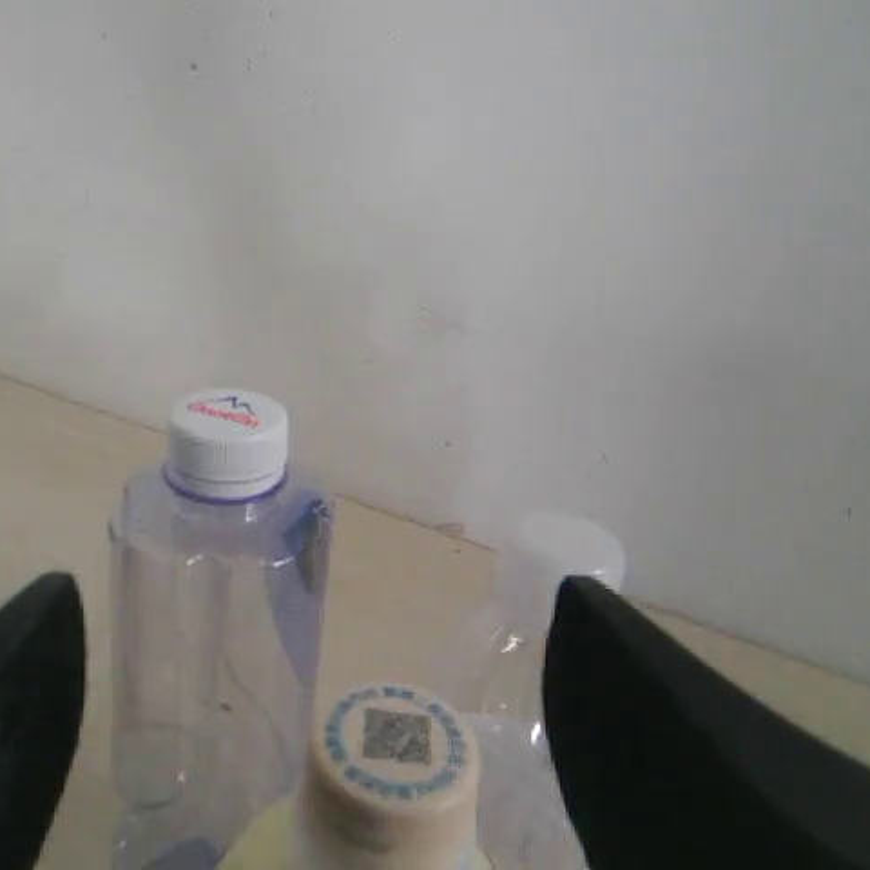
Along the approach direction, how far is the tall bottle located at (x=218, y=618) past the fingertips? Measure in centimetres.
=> 10.3 cm
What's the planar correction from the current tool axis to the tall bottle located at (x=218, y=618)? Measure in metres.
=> Left 0.028 m / down 0.068 m
